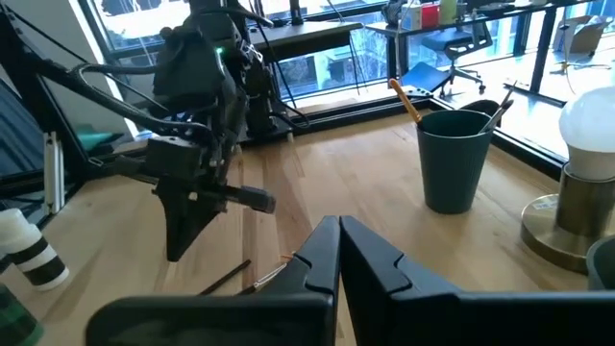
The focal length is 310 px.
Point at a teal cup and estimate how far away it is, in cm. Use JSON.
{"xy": [454, 147], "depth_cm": 31.7}
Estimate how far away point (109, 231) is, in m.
0.446
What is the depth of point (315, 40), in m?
1.019
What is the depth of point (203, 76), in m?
0.291
